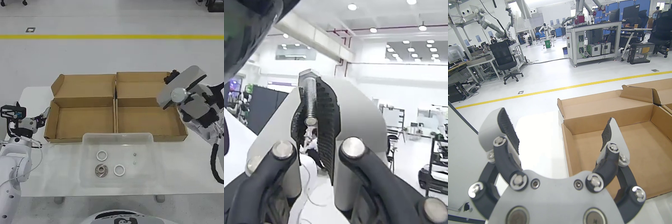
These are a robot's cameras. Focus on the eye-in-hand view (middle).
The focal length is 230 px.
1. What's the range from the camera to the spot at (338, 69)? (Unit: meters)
around 7.492 m
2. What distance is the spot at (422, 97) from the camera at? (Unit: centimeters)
around 698.2 cm
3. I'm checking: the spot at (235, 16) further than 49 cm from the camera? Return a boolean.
false
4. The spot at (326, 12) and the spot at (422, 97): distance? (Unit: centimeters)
around 389.1 cm
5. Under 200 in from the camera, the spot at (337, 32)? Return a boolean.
false
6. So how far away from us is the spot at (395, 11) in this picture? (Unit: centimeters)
around 637.1 cm
